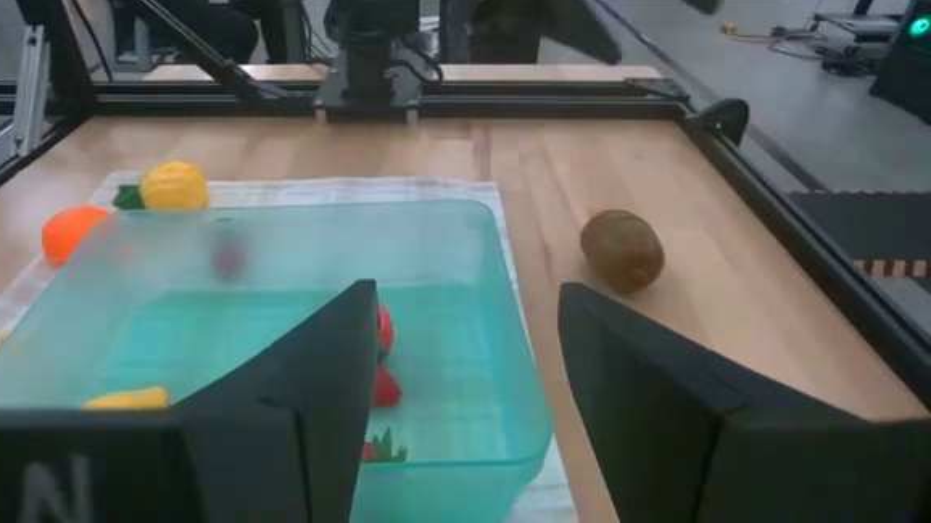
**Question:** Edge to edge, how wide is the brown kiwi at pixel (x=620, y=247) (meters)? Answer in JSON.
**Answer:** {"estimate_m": 0.05}

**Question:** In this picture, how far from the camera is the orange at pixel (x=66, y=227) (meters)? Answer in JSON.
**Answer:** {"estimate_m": 0.38}

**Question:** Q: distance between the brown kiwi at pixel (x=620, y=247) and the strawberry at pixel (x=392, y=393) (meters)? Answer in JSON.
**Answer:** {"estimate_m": 0.19}

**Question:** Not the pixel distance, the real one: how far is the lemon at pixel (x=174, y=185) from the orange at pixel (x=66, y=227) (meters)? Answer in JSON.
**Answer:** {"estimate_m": 0.08}

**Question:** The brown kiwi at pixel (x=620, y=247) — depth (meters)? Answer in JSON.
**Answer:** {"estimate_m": 0.36}

